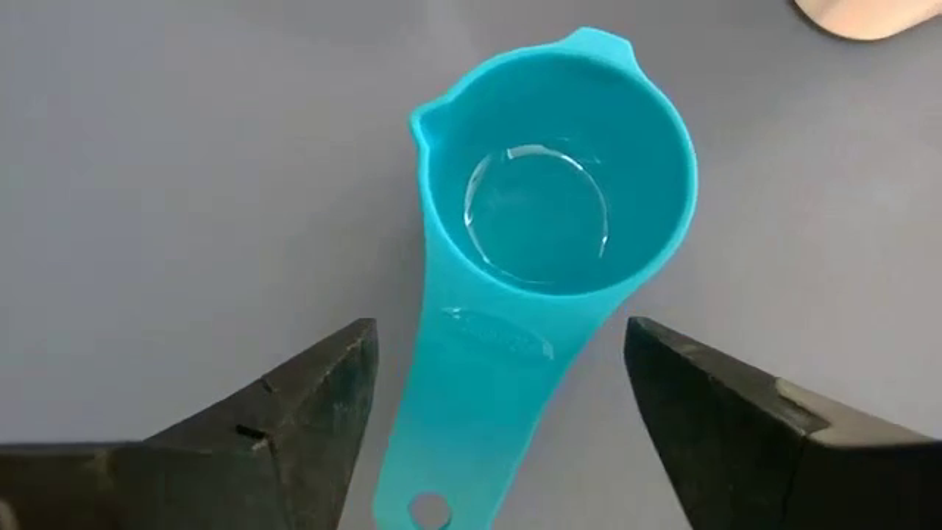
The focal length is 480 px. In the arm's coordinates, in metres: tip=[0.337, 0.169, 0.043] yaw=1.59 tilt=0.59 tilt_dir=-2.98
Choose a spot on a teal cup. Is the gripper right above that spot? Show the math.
Teal cup: pixel (567, 175)
Spot straight below the gripper: (508, 360)
Error right in the picture ≈ 0.019 m
Error up in the picture ≈ 0.056 m
Picture right, in the arm's axes = (cos(yaw), sin(yaw)) = (cos(1.59), sin(1.59)) = (-0.019, 1.000)
Picture up, in the arm's axes = (-sin(yaw), cos(yaw)) = (-1.000, -0.019)
Move = error right × picture right + error up × picture up = 0.019 × (-0.019, 1.000) + 0.056 × (-1.000, -0.019) = (-0.056, 0.018) m
New position = tip + move = (0.337, 0.169) + (-0.056, 0.018) = (0.281, 0.187) m
Length of the move = √((-0.056)² + 0.018²) = 0.059 m
Lined up (within 0.02 m)? 0.059 ≥ 0.02, so no
